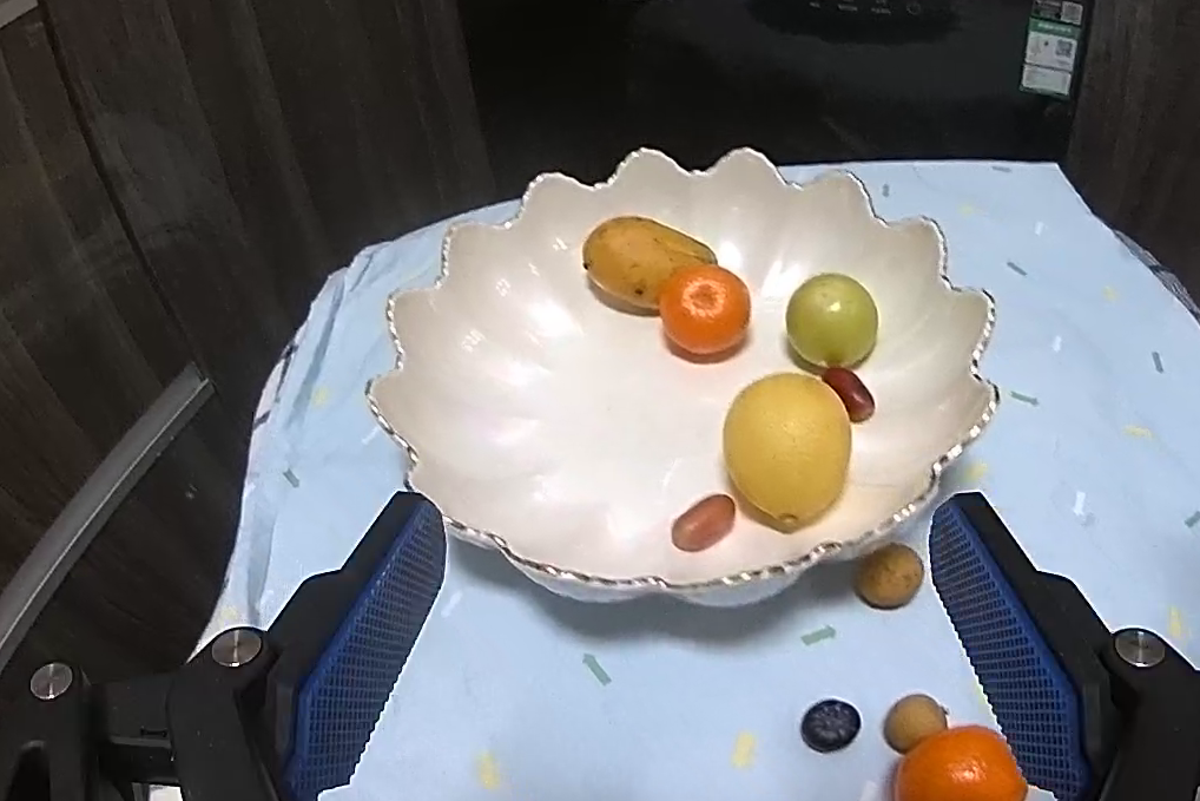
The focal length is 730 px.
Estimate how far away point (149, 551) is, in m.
0.44
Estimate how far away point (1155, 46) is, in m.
0.47
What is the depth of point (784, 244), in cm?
41.8
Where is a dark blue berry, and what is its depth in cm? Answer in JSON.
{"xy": [829, 727], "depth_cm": 22.5}
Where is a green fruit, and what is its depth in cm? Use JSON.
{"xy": [829, 312], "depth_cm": 34.8}
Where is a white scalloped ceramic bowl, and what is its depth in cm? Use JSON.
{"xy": [548, 413], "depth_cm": 35.9}
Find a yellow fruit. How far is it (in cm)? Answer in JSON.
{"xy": [784, 434], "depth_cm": 28.0}
